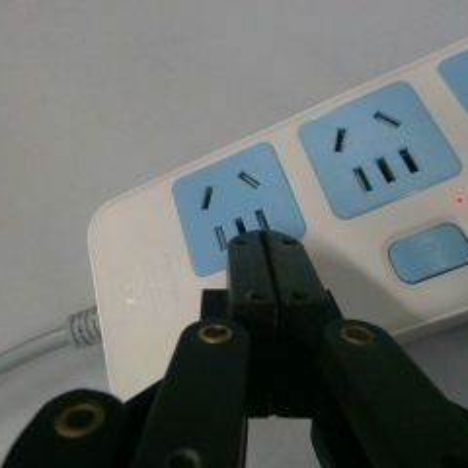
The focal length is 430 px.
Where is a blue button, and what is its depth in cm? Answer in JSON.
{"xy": [431, 252], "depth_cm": 10.1}
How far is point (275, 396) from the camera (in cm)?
7.6
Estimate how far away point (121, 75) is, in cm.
20.4
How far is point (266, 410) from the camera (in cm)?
7.7
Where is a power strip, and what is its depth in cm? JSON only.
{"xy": [443, 182], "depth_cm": 10.6}
